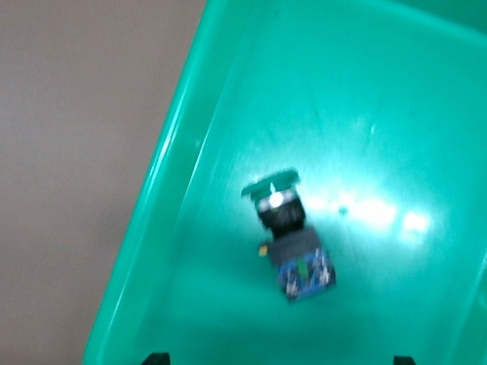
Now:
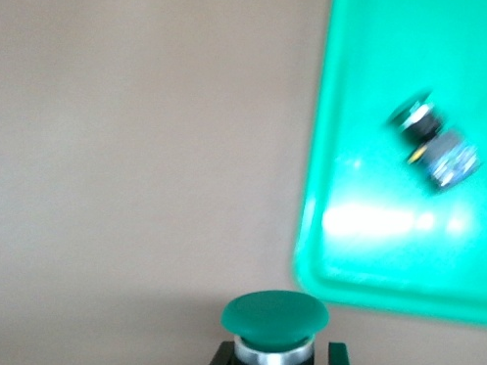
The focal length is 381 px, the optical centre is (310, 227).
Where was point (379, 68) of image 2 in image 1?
[257, 118]
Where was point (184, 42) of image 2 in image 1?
[13, 31]
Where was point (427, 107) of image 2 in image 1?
[287, 193]
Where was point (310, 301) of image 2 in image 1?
moved
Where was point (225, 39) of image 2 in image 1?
[68, 39]
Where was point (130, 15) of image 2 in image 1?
out of view
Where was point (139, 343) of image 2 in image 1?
out of view
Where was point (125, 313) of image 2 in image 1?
out of view
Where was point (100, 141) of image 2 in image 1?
out of view
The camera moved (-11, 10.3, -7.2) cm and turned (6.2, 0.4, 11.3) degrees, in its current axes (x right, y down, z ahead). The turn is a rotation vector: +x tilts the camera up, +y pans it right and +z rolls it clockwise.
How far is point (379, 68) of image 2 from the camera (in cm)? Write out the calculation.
Match in image 1: (257, 118)
Lens distortion: small
With the camera's turn undone = (257, 118) rotated by (-6.2, -0.4, -11.3) degrees = (240, 173)
Shift in x = 240 - 379 = -139 px
Pixels from centre = 240 - 310 = -70 px
Depth = (focal length × move right - pixels from centre × move ahead) / shift = (381 × (-11) - (-70) × (-7.2)) / (-139) = (-4191 - 504) / (-139) = -4695 / (-139) = 33.8 cm
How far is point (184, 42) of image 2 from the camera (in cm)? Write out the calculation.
Match in image 1: (13, 31)
Lens distortion: small
With the camera's turn undone = (13, 31) rotated by (-6.2, -0.4, -11.3) degrees = (-7, 138)
Shift in x = -7 - 184 = -191 px
Pixels from centre = -7 - 310 = -317 px
Depth = (focal length × move right - pixels from centre × move ahead) / shift = (381 × (-11) - (-317) × (-7.2)) / (-191) = (-4191 - 2282.4) / (-191) = -6473.4 / (-191) = 33.9 cm
